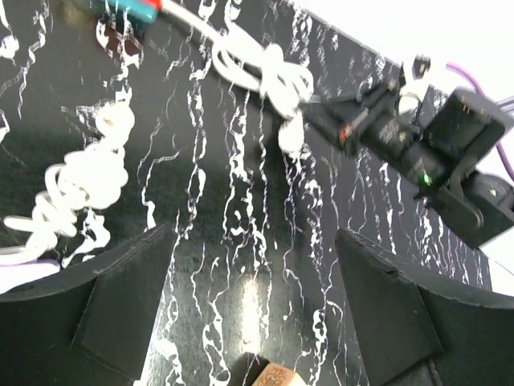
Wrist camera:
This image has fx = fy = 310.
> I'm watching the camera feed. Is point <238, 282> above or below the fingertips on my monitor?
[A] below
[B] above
[A]
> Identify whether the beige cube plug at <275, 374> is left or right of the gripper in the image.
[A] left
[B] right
[B]
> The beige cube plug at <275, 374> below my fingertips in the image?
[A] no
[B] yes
[B]
